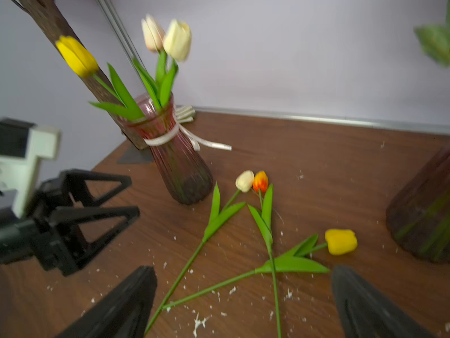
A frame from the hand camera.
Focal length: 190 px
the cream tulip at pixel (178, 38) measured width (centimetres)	4
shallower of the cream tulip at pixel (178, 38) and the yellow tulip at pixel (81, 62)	cream tulip
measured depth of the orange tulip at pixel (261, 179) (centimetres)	41
